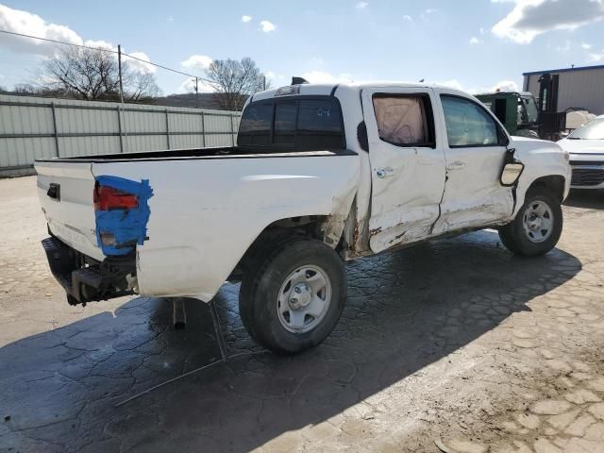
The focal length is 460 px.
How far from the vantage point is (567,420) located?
2.63 metres

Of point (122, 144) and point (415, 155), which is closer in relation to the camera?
point (415, 155)

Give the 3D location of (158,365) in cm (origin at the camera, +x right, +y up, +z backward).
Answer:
(-105, -101, -334)

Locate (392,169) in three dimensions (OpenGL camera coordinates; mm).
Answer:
(749, 474, -3811)

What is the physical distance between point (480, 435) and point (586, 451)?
511 mm

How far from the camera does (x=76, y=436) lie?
2.57m

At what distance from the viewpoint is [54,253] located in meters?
3.43

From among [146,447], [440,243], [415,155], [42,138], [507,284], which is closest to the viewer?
[146,447]

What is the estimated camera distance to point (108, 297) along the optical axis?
3088 millimetres

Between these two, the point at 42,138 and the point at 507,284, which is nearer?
the point at 507,284

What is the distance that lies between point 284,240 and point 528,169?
10.7ft

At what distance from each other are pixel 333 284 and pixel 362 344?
1.79 feet

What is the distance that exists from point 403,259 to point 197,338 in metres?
2.97

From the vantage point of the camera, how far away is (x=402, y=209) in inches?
157

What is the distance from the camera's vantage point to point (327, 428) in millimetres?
2609

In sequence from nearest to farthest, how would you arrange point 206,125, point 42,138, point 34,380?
point 34,380 → point 42,138 → point 206,125

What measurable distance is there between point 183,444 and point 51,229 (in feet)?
7.02

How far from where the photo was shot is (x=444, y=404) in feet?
9.19

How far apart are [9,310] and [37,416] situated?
6.67ft

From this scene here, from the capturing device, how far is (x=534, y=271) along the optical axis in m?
5.20

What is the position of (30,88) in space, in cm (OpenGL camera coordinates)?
(-2314, 1179, -3912)

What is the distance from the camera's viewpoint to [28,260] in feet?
19.3

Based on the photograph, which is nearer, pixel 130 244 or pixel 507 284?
pixel 130 244
